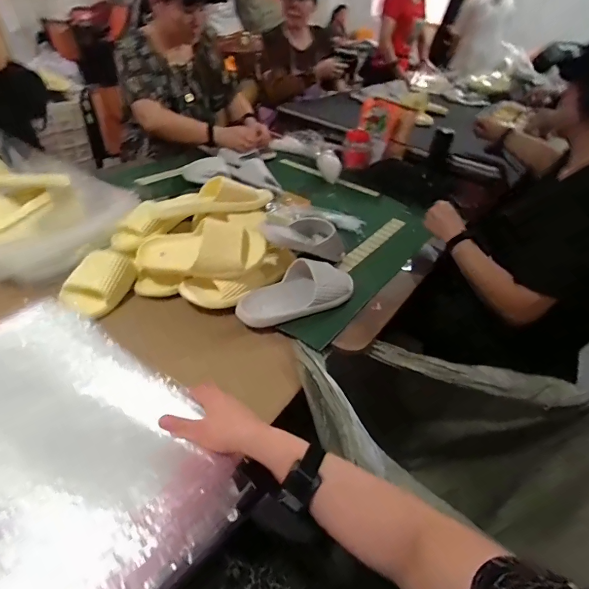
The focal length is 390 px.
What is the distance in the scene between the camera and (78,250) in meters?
0.786

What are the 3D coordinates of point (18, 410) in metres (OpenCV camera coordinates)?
(-0.341, 0.144, 0.479)

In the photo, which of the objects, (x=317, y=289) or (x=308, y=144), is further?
(x=308, y=144)

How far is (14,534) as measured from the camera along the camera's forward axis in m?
0.378

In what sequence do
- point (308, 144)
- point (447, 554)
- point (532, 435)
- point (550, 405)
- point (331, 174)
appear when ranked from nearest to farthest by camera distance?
point (447, 554) → point (550, 405) → point (532, 435) → point (331, 174) → point (308, 144)

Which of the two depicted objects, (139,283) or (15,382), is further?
(139,283)

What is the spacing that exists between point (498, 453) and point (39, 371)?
95.4 cm

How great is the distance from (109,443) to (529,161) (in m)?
1.662

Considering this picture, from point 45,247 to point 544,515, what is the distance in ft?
3.441

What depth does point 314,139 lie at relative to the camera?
1531mm

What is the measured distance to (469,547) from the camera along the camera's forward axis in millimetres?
369

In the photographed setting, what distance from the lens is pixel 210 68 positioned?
1.581m

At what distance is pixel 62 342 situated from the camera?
55.4cm

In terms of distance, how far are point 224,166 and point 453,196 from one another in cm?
96.9

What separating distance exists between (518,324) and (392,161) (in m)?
0.797

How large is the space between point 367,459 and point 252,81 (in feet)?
8.010

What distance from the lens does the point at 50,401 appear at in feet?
1.626

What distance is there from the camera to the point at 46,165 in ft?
3.160

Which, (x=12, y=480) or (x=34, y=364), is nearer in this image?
(x=12, y=480)

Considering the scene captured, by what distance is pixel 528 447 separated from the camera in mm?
861

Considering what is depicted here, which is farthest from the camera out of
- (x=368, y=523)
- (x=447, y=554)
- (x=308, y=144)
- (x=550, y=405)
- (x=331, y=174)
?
(x=308, y=144)

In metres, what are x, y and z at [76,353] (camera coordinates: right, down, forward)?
(-0.310, 0.084, 0.550)

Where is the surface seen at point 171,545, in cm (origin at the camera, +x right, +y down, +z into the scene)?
(-12.9, 26.2, 40.5)
